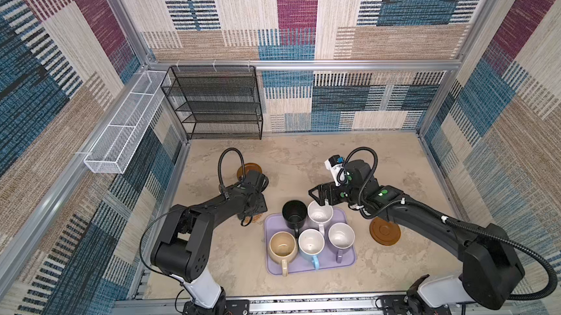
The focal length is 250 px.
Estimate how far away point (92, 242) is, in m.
0.698
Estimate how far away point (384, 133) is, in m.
1.245
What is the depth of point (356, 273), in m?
0.827
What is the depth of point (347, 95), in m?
1.107
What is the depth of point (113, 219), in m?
0.780
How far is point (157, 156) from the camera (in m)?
1.028
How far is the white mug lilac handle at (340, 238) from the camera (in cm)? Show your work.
True size ≈ 10.6 cm
Edges: (332, 251), (348, 224)
Apparent size = √((348 - 332)² + (251 - 224)²) = 31 px
Depth = focal length × true size / apparent size = 250 × 10.6 / 31 = 85.5 cm
